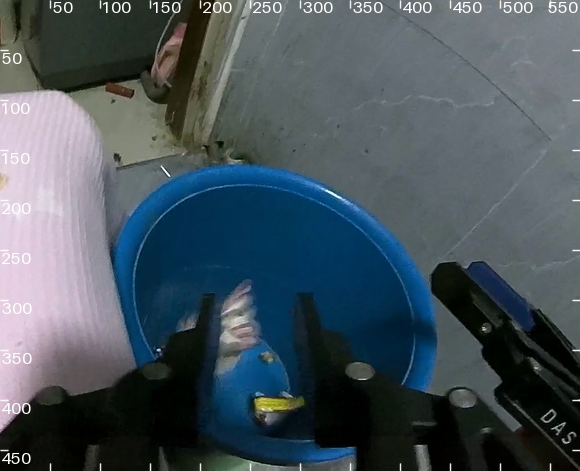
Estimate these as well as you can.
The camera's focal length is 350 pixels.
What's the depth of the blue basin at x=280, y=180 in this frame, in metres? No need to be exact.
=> 0.32 metres
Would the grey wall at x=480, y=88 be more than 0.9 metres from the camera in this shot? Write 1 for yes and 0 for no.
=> 0
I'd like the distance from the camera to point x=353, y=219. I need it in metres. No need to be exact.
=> 0.34 metres
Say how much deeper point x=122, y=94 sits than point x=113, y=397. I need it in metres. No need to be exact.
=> 0.86 metres
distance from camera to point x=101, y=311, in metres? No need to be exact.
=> 0.11 metres
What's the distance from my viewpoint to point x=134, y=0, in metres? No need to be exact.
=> 0.74 metres
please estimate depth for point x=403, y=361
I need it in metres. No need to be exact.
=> 0.28 metres
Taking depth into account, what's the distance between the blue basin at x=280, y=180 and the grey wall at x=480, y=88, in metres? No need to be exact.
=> 0.37 metres
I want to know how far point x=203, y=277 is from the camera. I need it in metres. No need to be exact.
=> 0.39 metres
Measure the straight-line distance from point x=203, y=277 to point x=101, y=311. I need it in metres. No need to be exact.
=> 0.28 metres
